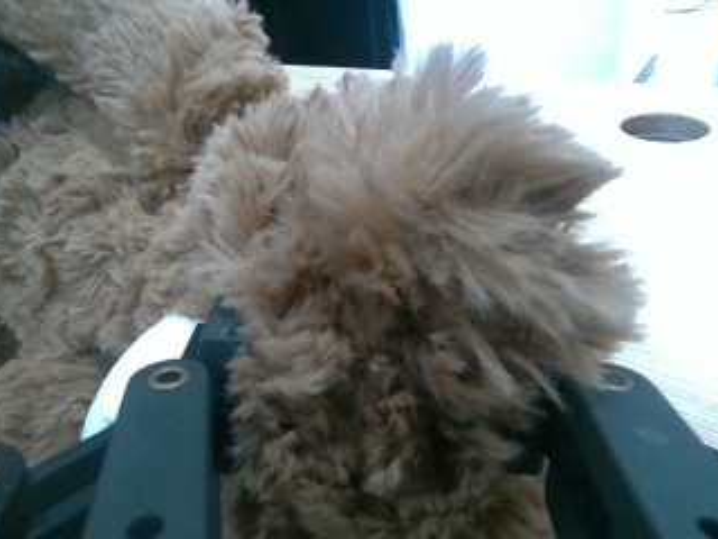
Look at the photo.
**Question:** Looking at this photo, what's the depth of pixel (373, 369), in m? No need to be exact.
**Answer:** 0.07 m

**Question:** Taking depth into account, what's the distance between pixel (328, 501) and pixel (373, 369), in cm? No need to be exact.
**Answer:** 2 cm

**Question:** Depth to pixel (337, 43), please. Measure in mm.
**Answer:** 1595 mm

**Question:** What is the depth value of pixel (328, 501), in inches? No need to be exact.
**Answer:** 3 in

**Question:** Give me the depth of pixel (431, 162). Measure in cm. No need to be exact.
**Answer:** 8 cm

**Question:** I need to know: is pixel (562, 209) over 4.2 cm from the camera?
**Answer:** yes

